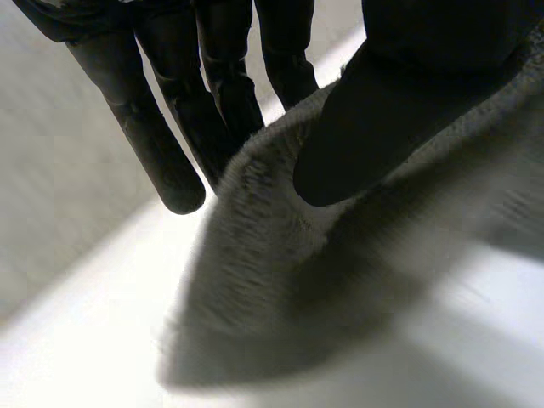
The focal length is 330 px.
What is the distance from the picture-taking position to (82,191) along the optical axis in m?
0.508

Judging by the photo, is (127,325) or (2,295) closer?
(127,325)

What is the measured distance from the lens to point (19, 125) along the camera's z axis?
459mm

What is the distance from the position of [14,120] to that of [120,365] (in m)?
0.407

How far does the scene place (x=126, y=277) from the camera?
0.358 m

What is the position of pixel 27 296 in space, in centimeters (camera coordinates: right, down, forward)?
(-36.4, 13.3, 49.1)

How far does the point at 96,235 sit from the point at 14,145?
6.52 inches

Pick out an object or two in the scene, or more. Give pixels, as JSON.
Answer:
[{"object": "towel", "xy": [280, 280]}]

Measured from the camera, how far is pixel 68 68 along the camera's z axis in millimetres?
476

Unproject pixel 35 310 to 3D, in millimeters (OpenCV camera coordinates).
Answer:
(-345, 151, 480)

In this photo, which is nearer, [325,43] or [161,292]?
[161,292]

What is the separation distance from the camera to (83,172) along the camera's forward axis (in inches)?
19.86

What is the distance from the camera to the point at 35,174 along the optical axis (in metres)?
0.475

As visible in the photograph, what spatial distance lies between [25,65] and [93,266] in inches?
11.47

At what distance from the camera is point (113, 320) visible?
0.291 meters

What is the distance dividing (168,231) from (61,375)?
0.573ft

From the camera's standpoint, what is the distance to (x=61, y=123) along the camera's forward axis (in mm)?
482

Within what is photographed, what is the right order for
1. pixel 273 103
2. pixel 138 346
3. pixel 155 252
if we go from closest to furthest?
1. pixel 138 346
2. pixel 155 252
3. pixel 273 103
